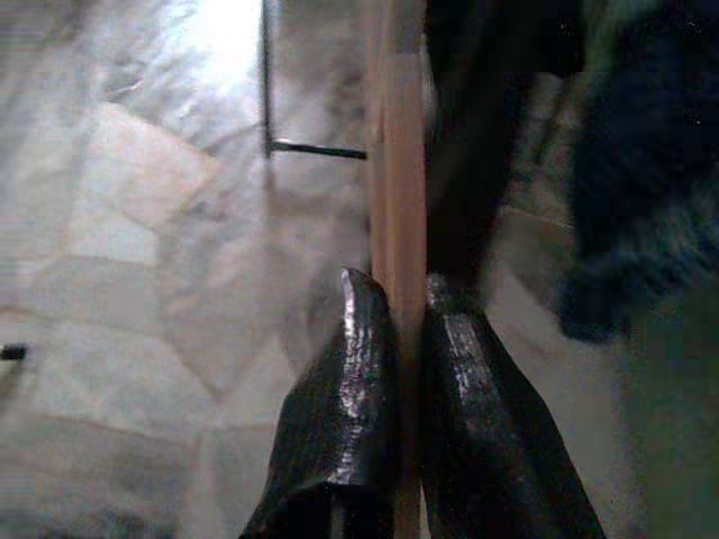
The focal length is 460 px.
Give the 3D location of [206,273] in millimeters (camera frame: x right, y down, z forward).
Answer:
(-279, 13, 834)

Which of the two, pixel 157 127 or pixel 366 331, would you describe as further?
pixel 157 127

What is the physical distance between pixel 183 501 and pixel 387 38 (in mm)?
748

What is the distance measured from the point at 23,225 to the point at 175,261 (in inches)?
11.74

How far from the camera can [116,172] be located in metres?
0.919

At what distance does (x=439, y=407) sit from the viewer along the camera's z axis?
6.6cm

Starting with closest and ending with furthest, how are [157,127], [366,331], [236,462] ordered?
1. [366,331]
2. [236,462]
3. [157,127]

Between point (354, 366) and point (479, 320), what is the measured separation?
23mm

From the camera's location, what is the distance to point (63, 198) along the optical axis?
0.882m

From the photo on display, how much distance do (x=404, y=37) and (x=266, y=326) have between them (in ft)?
2.465

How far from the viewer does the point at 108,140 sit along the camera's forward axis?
37.55 inches

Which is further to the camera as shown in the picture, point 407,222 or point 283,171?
point 283,171

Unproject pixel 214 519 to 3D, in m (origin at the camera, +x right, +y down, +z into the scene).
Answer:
(-0.209, 0.367, 0.659)

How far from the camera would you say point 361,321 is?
0.073 meters

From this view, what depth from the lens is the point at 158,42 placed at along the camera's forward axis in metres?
1.113

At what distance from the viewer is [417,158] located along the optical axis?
0.081 meters

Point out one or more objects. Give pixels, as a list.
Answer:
- wooden hanger (396, 170)

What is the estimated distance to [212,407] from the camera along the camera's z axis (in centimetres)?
73.2
